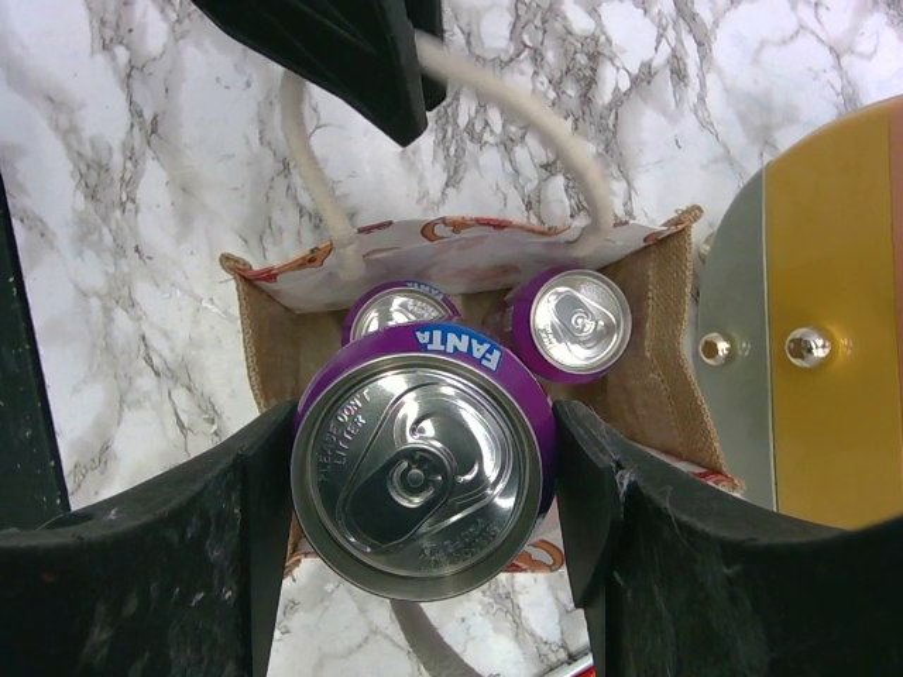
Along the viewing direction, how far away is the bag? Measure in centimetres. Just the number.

29.0

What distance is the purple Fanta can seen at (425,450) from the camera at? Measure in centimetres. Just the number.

11.8

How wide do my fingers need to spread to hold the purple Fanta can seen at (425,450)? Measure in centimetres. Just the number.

5.7

